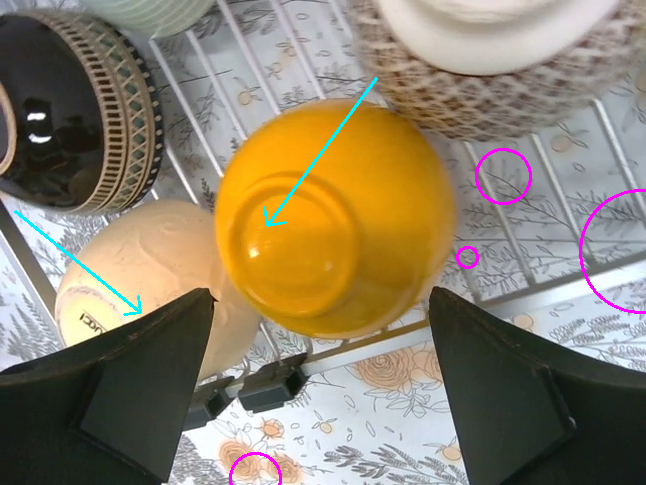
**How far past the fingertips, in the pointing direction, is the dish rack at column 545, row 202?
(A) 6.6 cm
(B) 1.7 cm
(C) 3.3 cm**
A

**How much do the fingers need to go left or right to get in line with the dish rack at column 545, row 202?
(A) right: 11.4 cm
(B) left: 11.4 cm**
A

